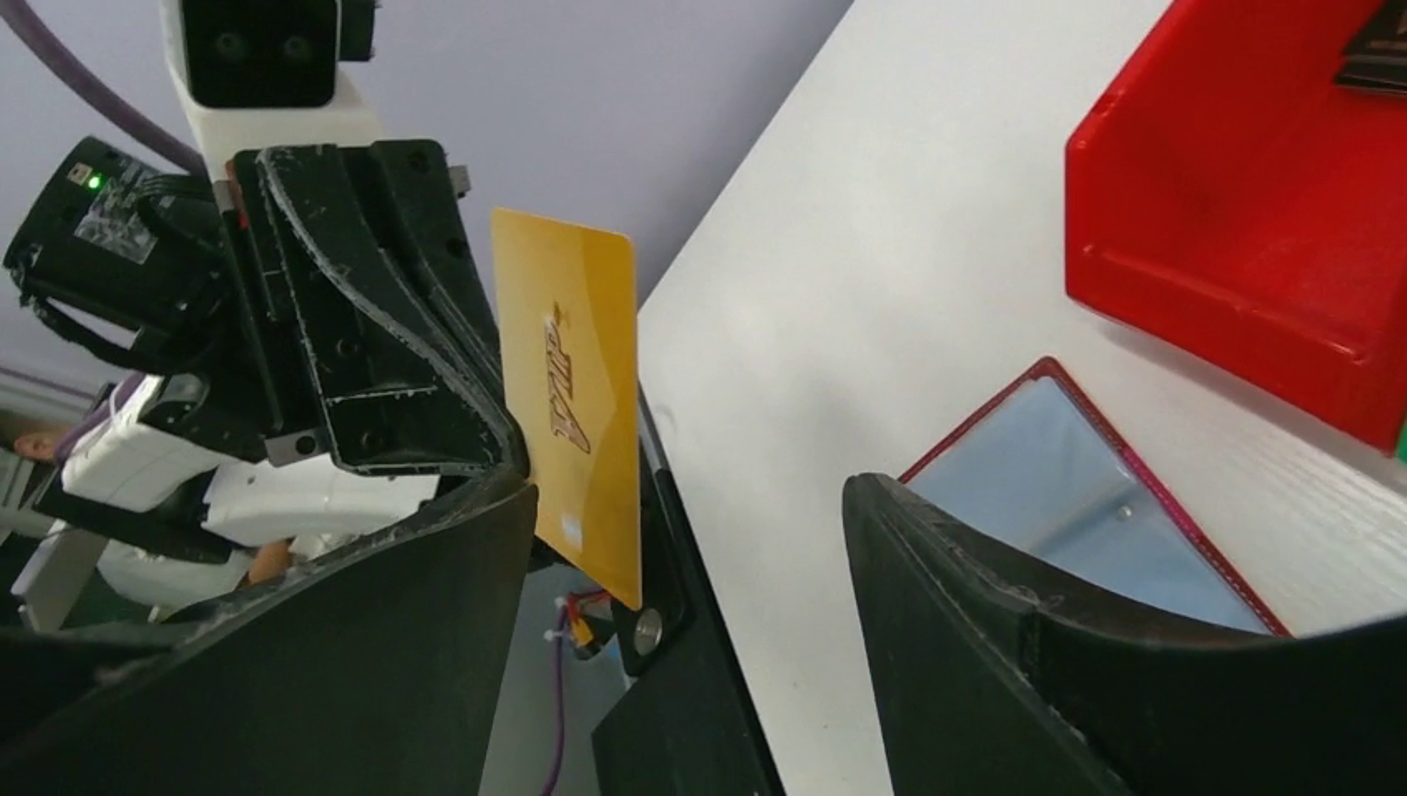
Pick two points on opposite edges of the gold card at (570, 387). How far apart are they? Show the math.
Actual span: about 7.9 cm
Opposite edges: (561, 222), (580, 567)
Span in the image = sqrt((580 - 561)^2 + (567 - 222)^2) = 346 px
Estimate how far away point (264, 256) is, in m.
0.218
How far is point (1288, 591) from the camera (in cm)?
21.6
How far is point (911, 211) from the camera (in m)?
0.429
